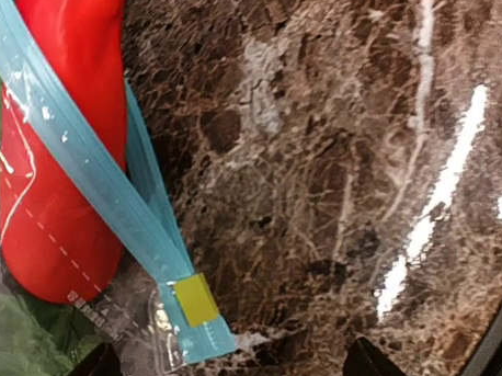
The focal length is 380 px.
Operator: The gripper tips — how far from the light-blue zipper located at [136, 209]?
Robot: about 4.9 centimetres
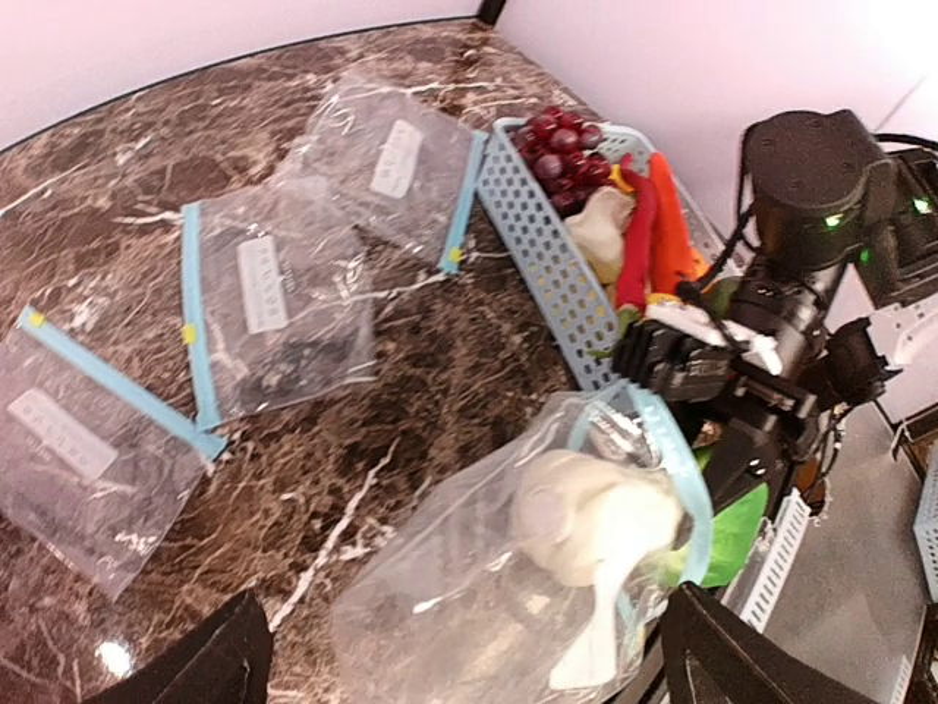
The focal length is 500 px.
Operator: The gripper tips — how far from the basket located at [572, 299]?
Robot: about 33.8 centimetres
